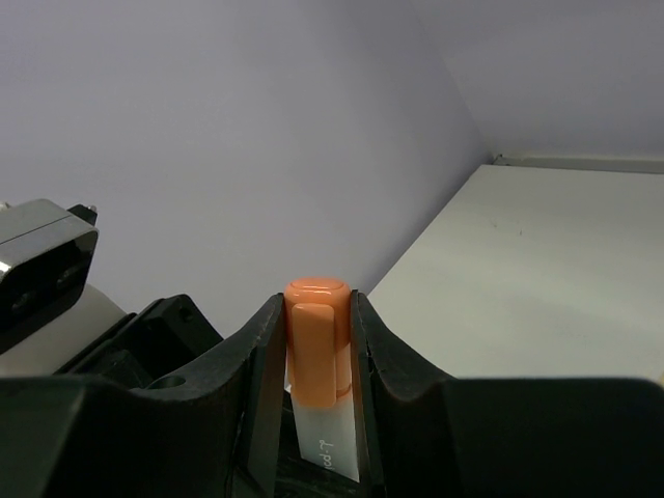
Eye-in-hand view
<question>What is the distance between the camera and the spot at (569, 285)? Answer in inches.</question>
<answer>Approximately 19.3 in.</answer>
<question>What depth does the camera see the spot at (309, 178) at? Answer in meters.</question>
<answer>Approximately 0.647 m.</answer>
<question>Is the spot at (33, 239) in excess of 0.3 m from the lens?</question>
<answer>No.</answer>
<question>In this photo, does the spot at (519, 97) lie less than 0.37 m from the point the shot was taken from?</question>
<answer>No.</answer>
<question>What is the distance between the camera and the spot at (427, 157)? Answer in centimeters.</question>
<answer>Approximately 73.0 cm.</answer>
